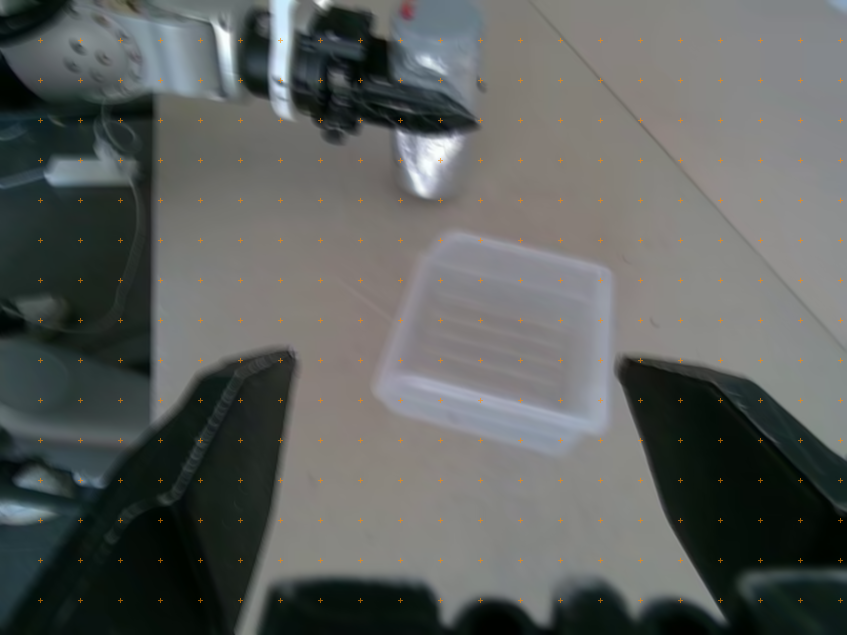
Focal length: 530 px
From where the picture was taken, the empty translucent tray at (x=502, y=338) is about 30.2 centimeters away.
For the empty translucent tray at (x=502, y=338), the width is 10.9 centimeters.
